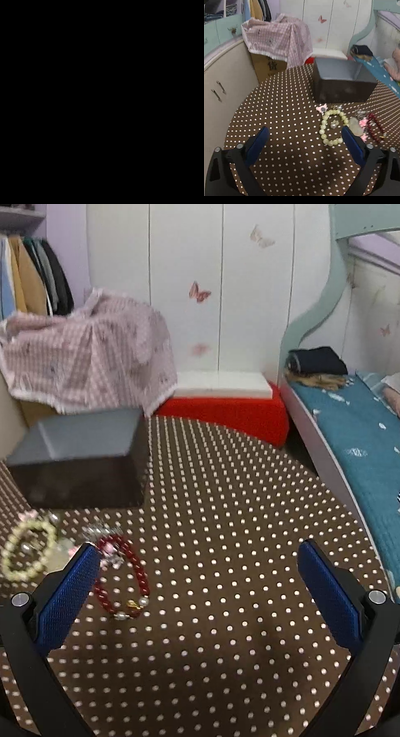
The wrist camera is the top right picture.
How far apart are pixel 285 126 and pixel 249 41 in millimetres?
833

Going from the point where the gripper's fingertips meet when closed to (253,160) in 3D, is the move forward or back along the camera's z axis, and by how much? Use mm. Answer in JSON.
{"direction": "back", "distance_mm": 68}

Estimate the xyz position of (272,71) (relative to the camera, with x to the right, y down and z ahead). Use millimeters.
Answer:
(-302, -274, 896)

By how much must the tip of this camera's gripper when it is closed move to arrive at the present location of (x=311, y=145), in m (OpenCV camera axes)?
(0.010, 0.043, 0.017)

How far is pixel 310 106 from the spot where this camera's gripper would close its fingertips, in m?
0.075

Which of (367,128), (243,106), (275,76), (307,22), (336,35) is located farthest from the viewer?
(336,35)

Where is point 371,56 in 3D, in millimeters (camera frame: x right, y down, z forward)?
(1071, -655, 1050)

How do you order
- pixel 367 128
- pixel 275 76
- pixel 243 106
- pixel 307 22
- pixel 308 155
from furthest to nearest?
pixel 307 22, pixel 275 76, pixel 243 106, pixel 367 128, pixel 308 155

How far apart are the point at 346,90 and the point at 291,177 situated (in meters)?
0.190

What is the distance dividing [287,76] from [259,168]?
0.246 m

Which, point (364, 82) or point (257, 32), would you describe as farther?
point (257, 32)

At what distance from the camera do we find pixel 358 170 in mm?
105

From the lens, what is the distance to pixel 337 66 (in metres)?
0.233

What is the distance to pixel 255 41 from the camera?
632 millimetres

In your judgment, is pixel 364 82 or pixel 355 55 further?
pixel 355 55

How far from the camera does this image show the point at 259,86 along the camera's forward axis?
0.246 metres

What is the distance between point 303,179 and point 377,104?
26.0 cm

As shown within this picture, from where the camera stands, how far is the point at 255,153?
0.068m

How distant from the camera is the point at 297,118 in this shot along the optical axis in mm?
180

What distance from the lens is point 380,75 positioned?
33.62 inches

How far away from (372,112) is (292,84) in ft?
0.732

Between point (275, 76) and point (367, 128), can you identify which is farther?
point (275, 76)

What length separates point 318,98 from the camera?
0.645 ft

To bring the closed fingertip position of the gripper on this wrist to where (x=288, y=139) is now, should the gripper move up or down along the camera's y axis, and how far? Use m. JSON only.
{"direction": "down", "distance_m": 0.033}

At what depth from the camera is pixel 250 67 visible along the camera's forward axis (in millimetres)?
812

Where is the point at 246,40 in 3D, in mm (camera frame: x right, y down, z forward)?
(-495, -511, 592)

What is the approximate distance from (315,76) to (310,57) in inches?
42.98
